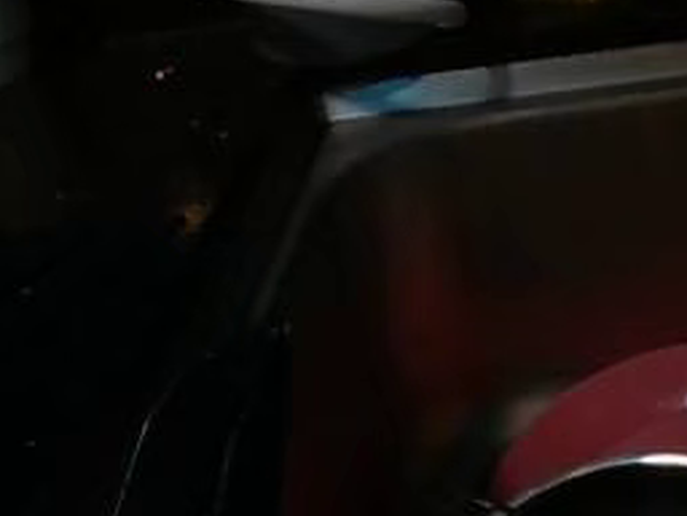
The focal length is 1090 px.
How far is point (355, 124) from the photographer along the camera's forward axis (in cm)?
50.2

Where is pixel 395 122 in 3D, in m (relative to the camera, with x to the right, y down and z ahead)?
(0.024, -0.063, 0.498)

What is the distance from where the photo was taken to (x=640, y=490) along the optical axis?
1.263 ft

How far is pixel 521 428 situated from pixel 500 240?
95mm

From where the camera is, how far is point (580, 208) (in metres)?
0.495

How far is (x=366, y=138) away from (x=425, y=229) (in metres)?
0.049

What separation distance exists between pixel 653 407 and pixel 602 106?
0.463ft

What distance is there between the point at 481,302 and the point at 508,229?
3.7 centimetres

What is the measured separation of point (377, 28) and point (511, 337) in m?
0.159

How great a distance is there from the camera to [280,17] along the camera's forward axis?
19.54 inches

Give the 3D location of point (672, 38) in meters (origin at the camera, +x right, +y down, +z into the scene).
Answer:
(0.149, -0.100, 0.481)

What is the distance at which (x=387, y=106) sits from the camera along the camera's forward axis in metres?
0.506

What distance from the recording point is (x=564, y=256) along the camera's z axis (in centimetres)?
50.5

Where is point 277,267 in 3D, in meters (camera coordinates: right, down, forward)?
(-0.024, 0.003, 0.406)

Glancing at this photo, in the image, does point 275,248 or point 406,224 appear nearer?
point 275,248

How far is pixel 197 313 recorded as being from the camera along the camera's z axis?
353mm

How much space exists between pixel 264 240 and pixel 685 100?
0.201 meters

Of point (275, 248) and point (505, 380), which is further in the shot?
point (505, 380)

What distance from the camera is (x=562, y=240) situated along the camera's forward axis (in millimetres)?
502

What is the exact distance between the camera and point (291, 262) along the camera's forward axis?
0.418 meters

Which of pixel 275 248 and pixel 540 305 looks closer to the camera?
pixel 275 248
